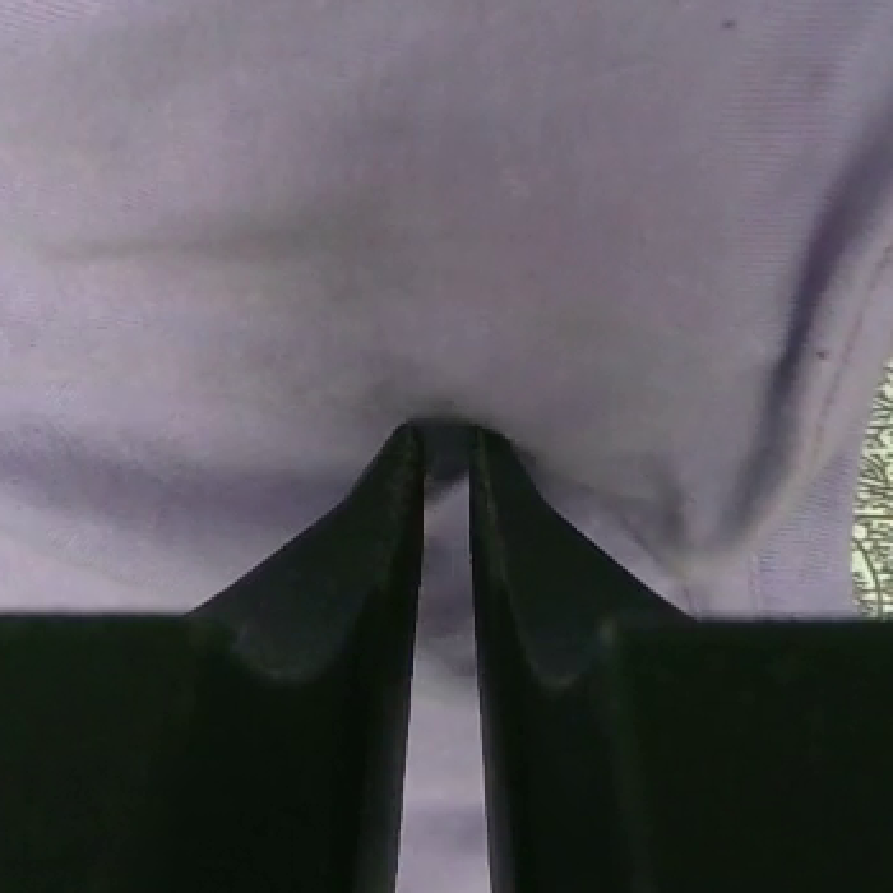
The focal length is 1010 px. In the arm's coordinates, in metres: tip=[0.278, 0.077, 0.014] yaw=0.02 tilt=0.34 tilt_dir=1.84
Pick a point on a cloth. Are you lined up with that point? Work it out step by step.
Cloth: at (174, 95)
Spot straight below the gripper: (445, 446)
Gap right in the picture ~ -0.033 m
Gap up in the picture ~ 0.054 m
Picture right, in the arm's axes = (cos(yaw), sin(yaw)) = (cos(0.02), sin(0.02)) = (1.000, 0.020)
Picture up, in the arm's axes = (-sin(yaw), cos(yaw)) = (-0.020, 1.000)
Move = gap right * picture right + gap up * picture up = -0.033 * (1.000, 0.020) + 0.054 * (-0.020, 1.000) = (-0.034, 0.053) m
New position = tip + move = (0.278, 0.077) + (-0.034, 0.053) = (0.244, 0.130) m
Length of the move = sqrt((-0.034)**2 + 0.053**2) = 0.063 m
Lined up (within 0.02 m)? 0.063 >= 0.02, so no
